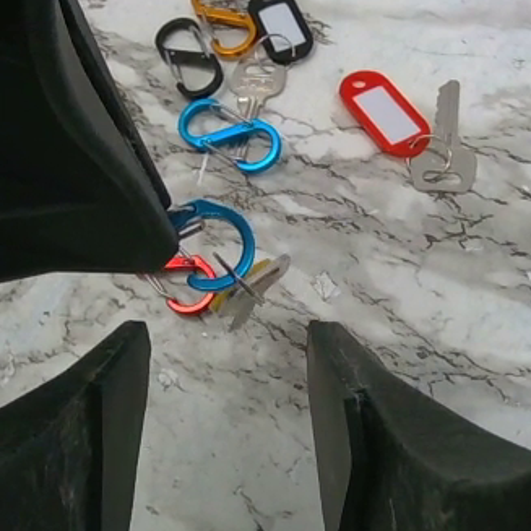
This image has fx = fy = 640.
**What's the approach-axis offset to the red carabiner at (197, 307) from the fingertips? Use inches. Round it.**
2 in

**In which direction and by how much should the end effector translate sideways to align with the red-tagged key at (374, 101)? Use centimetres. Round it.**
6 cm right

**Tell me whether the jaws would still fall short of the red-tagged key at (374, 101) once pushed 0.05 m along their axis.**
yes

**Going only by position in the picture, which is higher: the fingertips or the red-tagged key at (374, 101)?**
the red-tagged key at (374, 101)

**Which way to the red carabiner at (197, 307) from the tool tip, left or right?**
left

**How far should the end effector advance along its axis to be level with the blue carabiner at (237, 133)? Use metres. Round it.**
0.13 m

